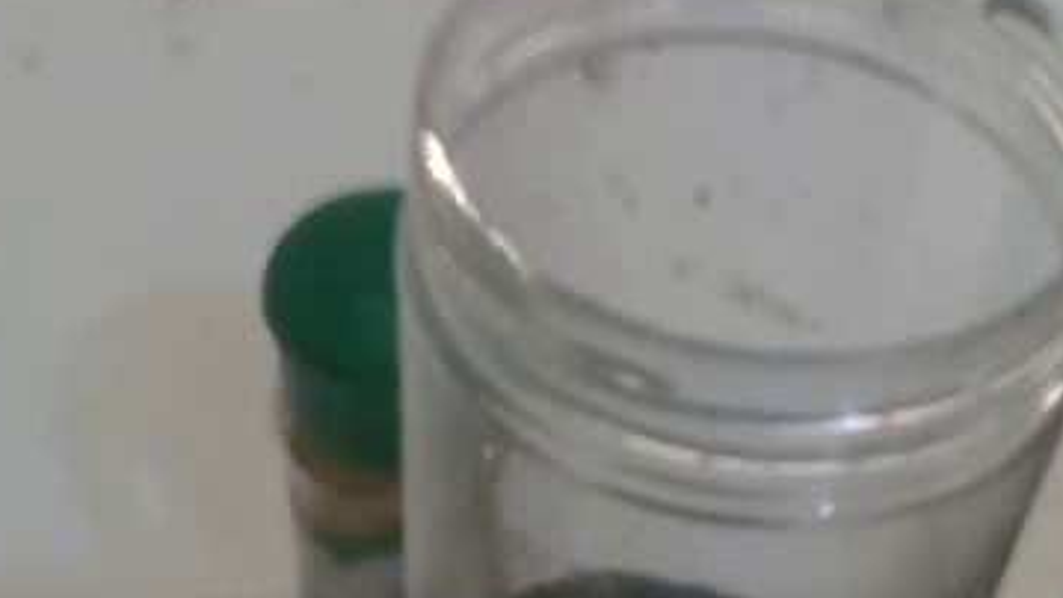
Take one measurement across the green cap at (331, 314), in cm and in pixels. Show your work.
Actual size ≈ 3.6 cm
Opposite edges: (330, 451), (333, 199)
Size in pixels = √((333 - 330)² + (451 - 199)²) = 252 px
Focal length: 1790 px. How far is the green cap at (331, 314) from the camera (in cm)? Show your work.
Depth = focal length × actual size / size in pixels = 1790 × 3.6 / 252 = 25.6 cm
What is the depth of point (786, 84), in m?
0.186
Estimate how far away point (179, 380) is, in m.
0.364
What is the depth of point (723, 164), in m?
0.189
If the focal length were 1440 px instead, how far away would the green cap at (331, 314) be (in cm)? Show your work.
Depth = focal length × actual size / size in pixels = 1440 × 3.6 / 252 = 20.6 cm
